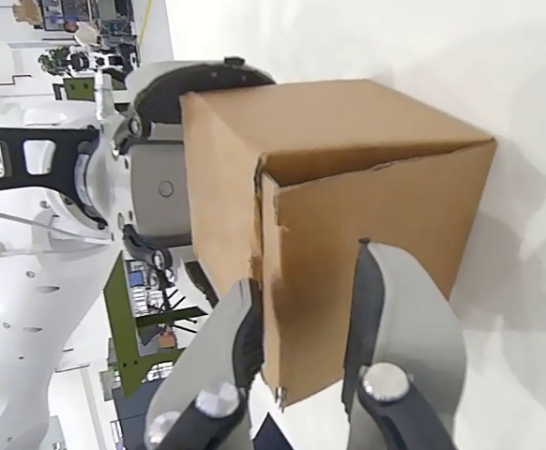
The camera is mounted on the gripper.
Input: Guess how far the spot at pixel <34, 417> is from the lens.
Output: 43.4 cm
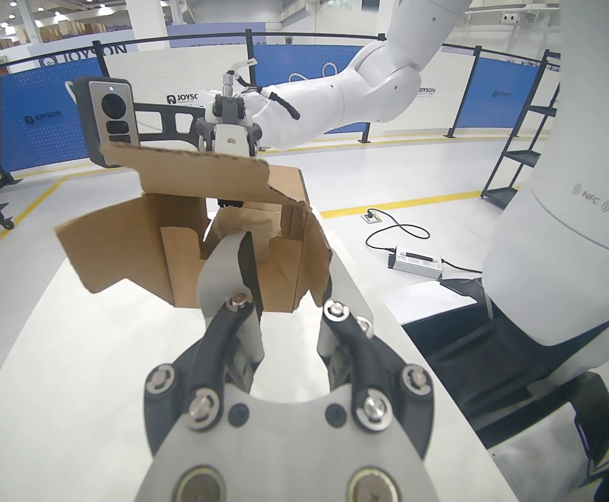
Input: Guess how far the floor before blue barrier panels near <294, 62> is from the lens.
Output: 236.8 cm
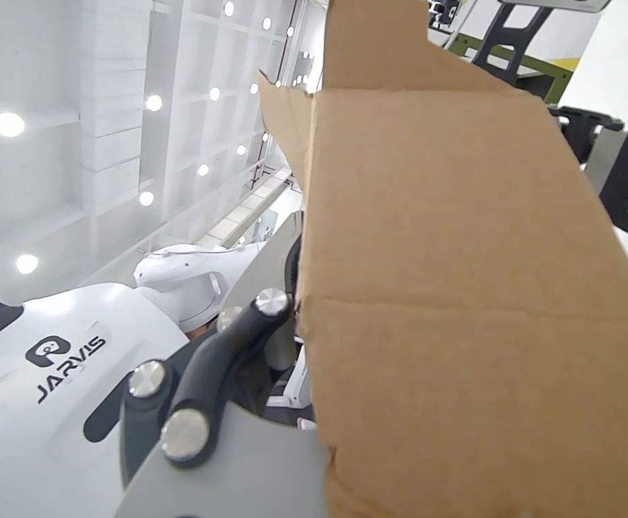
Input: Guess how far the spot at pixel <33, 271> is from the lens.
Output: 435.9 cm
